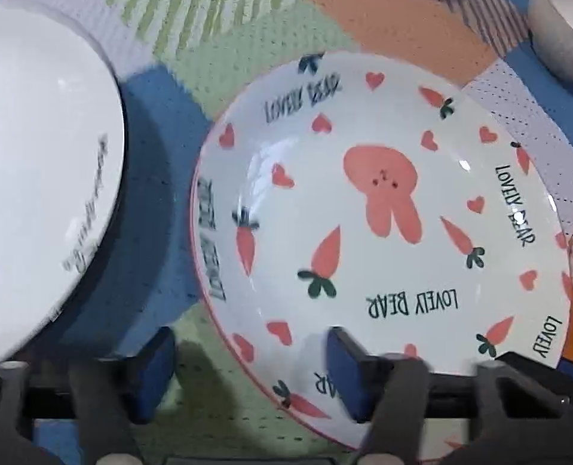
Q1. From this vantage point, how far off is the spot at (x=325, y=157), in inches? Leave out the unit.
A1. 8.7

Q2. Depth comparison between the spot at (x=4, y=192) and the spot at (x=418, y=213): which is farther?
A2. spot at (x=418, y=213)

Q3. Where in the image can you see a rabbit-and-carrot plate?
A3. (x=379, y=232)

